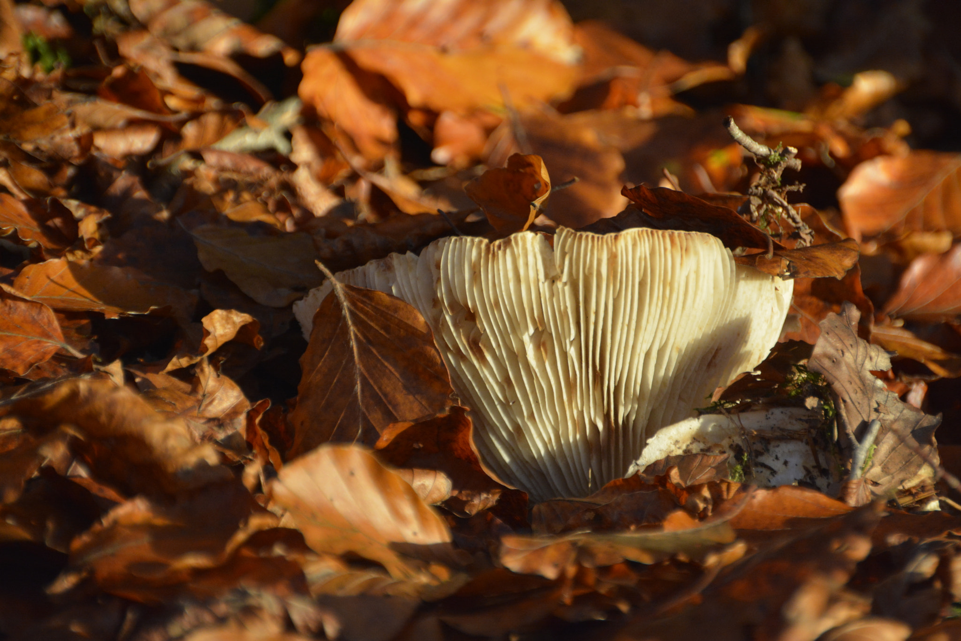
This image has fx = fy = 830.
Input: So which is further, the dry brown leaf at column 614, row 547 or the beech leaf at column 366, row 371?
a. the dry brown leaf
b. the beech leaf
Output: b
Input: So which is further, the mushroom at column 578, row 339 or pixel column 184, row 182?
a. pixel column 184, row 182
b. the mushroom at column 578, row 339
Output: a
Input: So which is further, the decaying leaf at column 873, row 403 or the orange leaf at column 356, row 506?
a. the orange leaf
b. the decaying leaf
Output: b
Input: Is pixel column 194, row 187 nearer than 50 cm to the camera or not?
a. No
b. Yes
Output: b
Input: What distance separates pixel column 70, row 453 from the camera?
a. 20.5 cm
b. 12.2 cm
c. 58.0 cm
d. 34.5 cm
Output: a
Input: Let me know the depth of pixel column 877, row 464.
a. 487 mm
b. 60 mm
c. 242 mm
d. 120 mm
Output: c
